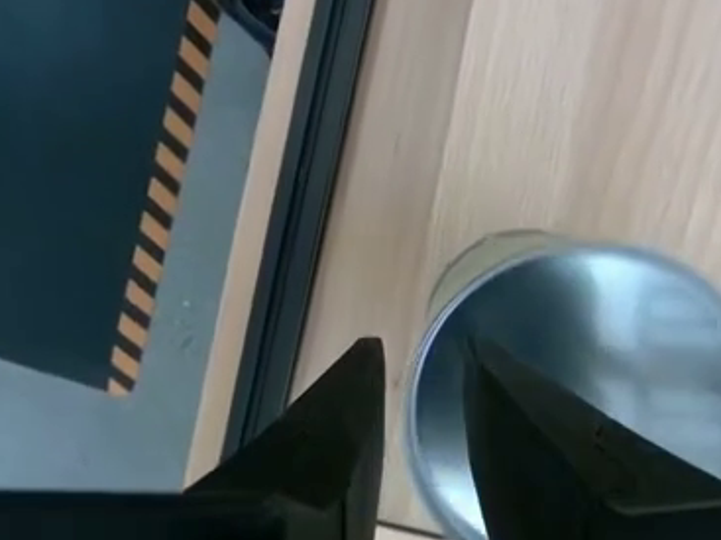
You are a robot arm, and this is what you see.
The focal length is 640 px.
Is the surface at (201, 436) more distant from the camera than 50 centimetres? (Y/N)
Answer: N
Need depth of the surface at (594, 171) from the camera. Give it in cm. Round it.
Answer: 20 centimetres
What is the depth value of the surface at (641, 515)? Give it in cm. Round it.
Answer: 5 centimetres
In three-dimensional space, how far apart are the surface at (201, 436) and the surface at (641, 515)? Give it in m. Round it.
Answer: 0.23 metres
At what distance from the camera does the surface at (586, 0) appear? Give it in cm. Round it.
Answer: 20 centimetres
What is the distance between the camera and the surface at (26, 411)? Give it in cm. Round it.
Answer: 108 centimetres
